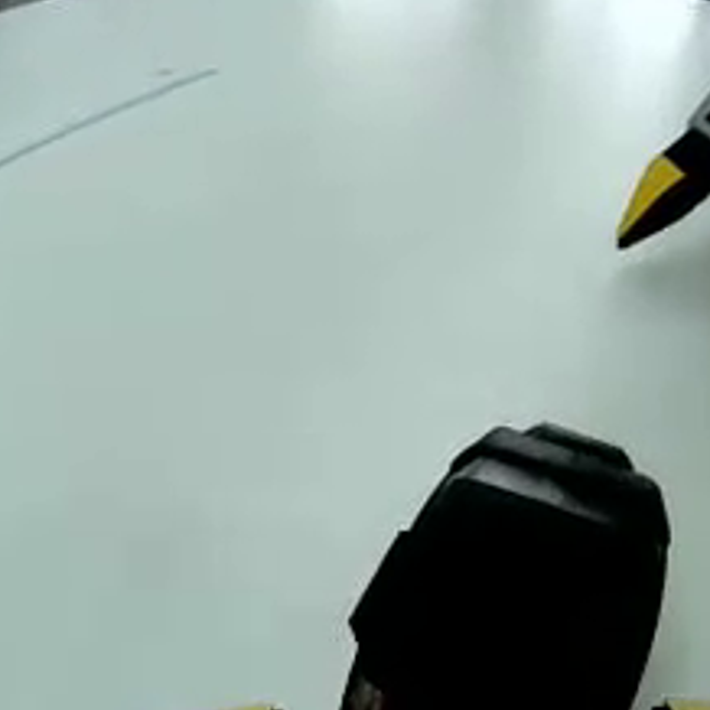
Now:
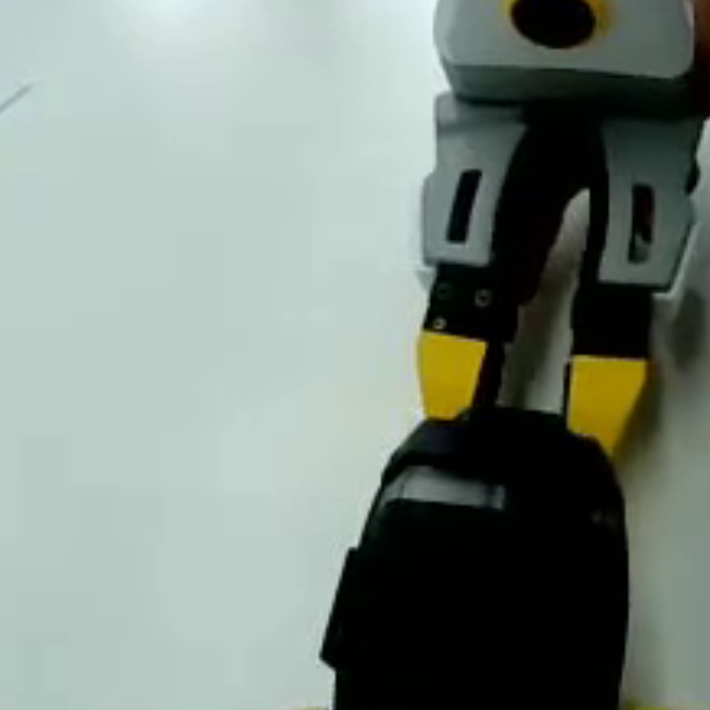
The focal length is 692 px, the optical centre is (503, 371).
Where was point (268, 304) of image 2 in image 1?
[395, 332]
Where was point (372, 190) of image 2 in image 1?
[518, 259]
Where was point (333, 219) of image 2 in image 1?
[475, 275]
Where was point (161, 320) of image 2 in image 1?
[290, 317]
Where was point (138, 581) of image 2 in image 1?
[197, 537]
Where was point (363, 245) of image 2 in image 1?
[496, 306]
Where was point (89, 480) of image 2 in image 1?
[180, 434]
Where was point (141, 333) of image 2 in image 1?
[268, 323]
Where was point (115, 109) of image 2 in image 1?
[295, 116]
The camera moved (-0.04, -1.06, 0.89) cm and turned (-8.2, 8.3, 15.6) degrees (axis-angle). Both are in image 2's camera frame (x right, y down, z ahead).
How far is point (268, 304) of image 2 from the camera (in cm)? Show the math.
In image 1: (395, 332)
Lens distortion: too large to triangulate
Estimated depth ≈ 25.7 cm
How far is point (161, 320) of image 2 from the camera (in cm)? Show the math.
In image 1: (290, 317)
Lens distortion: too large to triangulate
Estimated depth ≈ 24.7 cm
